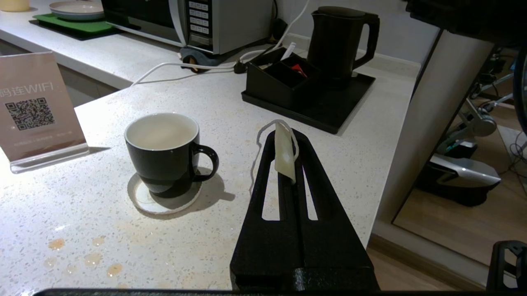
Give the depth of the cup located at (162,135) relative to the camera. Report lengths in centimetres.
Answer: approx. 37 centimetres
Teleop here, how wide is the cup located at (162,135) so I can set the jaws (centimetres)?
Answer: approx. 9 centimetres
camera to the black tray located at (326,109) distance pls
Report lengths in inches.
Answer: approx. 24 inches
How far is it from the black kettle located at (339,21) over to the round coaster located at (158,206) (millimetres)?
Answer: approx. 566 millimetres
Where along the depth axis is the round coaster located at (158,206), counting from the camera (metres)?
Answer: approx. 0.37 metres
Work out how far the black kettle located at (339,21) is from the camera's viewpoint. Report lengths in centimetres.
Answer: approx. 63 centimetres
